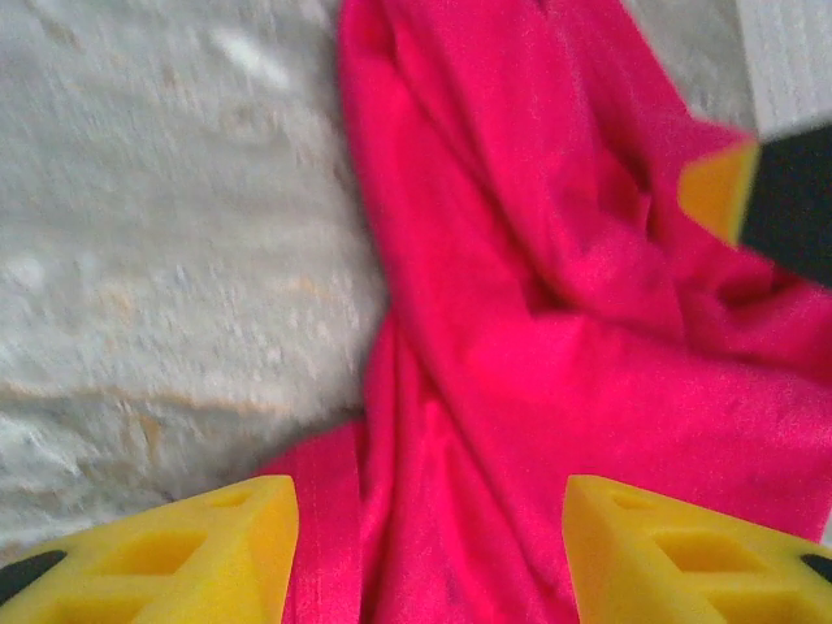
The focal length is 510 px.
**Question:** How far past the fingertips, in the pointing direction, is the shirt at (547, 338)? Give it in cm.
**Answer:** 13.3cm

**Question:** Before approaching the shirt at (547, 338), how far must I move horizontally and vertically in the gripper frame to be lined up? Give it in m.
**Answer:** right: 0.053m, down: 0.037m

